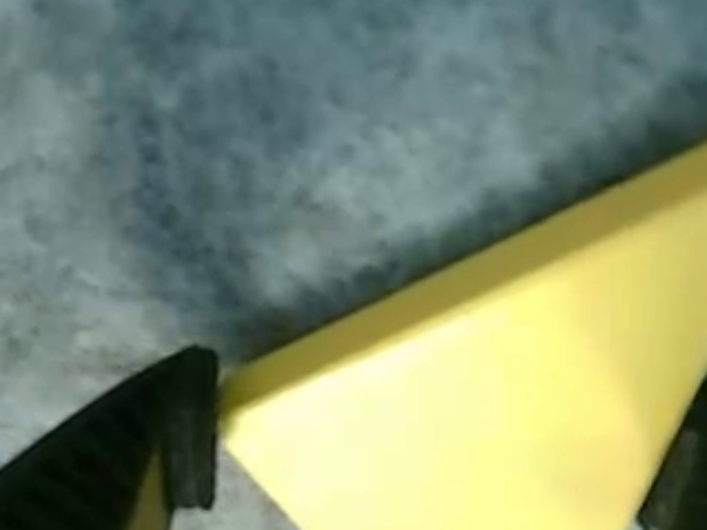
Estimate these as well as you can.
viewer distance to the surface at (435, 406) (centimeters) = 9.5
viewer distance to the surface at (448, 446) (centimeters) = 9.8
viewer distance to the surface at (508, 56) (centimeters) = 8.2
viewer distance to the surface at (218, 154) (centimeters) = 9.1
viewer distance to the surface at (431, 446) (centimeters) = 9.9
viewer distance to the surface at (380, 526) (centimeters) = 10.6
